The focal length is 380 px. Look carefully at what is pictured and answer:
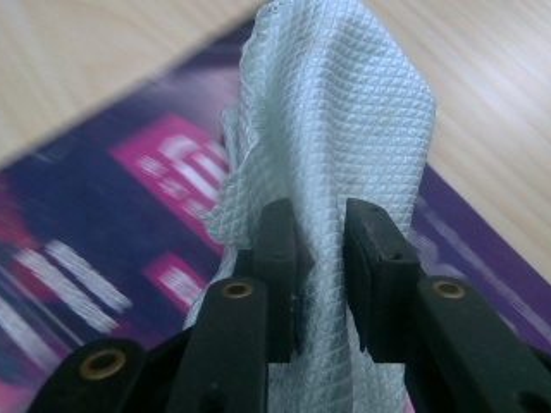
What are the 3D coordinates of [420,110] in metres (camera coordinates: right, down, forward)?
(0.049, -0.032, 0.124)

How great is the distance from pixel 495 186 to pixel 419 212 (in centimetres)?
3.6

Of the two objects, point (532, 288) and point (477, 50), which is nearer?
point (532, 288)

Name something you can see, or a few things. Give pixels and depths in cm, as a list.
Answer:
- blurred cover (50, 258): 10.9 cm
- cloth (334, 112): 10.8 cm

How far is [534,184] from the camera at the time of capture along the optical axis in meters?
0.14

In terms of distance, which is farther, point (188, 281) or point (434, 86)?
point (434, 86)

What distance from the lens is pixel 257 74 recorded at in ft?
0.38

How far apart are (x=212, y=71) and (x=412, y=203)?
0.291 ft

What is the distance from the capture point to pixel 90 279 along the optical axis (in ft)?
0.35

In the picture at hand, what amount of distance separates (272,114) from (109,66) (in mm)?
78

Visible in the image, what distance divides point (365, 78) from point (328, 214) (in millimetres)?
57

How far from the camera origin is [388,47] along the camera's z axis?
127 millimetres

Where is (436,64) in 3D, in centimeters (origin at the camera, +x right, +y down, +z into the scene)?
(7.0, -6.2, 16.0)

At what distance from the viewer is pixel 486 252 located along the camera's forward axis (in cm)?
13.1

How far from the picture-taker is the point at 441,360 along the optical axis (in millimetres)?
55

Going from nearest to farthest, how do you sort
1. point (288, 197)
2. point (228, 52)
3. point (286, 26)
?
point (288, 197), point (286, 26), point (228, 52)

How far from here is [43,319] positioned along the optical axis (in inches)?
4.06

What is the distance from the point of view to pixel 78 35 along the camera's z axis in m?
0.15
